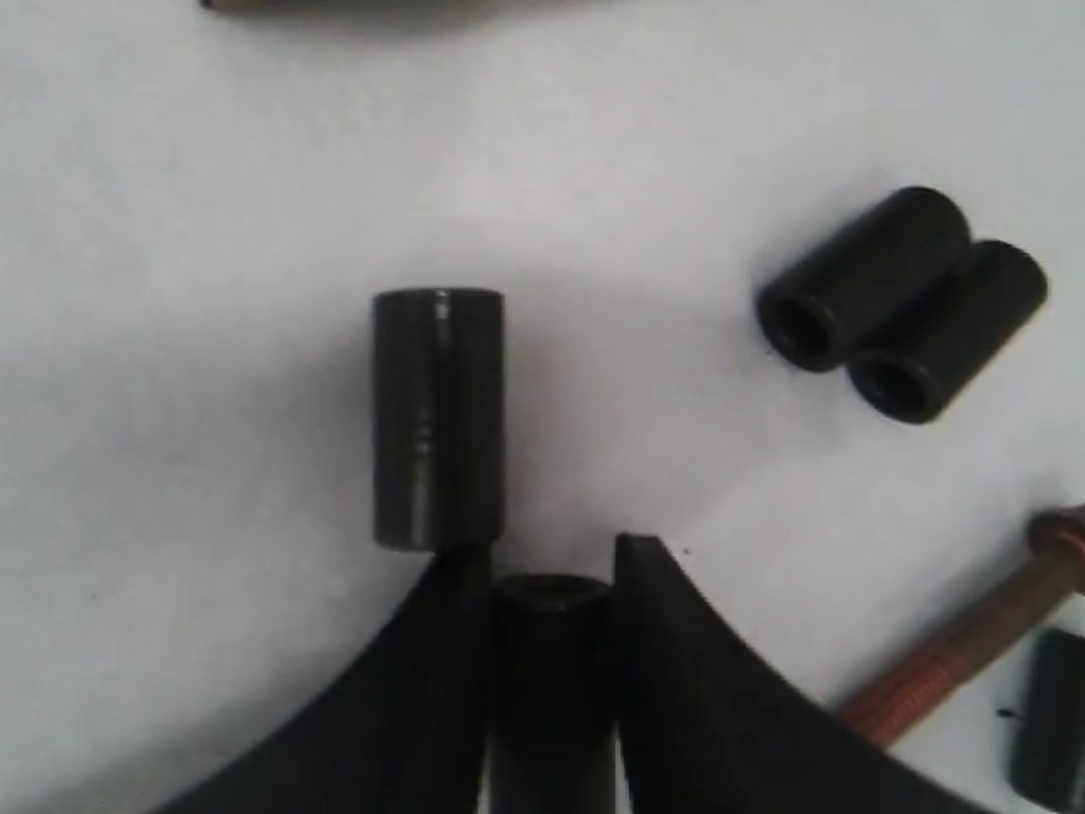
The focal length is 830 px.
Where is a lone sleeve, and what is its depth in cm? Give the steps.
Pixel: (438, 416)
Edges: (438, 289), (438, 550)
Apparent size = 550 - 289 = 261 px
Real size ~ 3.3 cm
Distance = focal length * real size / apparent size = 830 * 3.3 / 261 = 10.5 cm
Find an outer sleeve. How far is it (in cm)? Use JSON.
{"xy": [1051, 730], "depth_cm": 15.7}
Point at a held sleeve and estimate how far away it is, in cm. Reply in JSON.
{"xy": [551, 679], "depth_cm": 10.3}
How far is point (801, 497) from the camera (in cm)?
14.5
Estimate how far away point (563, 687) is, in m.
0.104
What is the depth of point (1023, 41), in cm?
16.2
